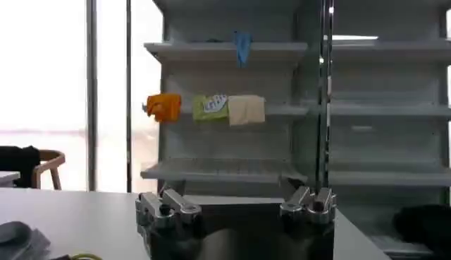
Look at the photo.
Do you know how wide the cloth at pixel (246, 106) is?
=> Around 0.6 ft across.
